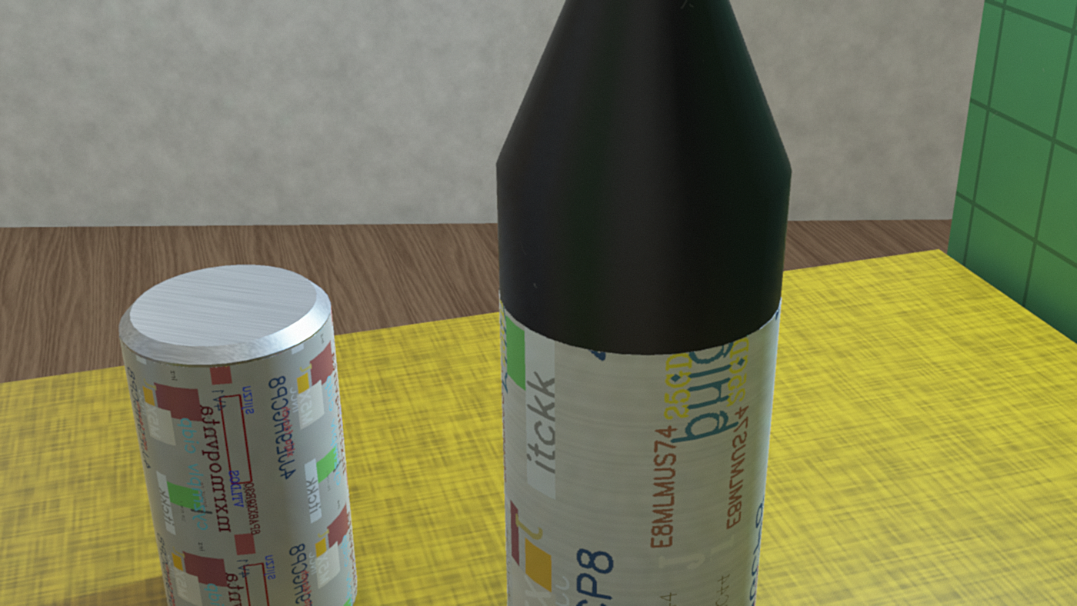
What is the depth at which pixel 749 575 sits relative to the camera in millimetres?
358

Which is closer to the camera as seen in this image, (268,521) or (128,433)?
(268,521)

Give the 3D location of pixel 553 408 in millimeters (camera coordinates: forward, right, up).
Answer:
(321, 4, -27)

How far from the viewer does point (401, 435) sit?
552 millimetres

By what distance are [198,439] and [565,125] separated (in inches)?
6.40

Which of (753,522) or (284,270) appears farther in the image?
(284,270)

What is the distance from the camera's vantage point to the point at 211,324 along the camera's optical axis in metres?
0.38

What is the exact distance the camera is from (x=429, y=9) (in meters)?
2.58

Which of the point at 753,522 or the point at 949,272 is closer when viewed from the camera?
the point at 753,522

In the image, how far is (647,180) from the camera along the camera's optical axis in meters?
0.29

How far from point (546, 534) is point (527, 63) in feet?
7.72

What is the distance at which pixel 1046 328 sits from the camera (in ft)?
2.09

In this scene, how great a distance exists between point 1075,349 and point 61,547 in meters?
0.47

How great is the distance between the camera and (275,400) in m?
0.38

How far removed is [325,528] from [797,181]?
7.993 feet

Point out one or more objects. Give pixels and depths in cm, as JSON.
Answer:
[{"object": "can", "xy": [241, 437], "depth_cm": 38.2}]

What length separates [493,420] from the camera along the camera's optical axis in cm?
56.3

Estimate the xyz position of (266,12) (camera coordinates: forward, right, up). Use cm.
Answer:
(257.9, -56.2, 60.0)
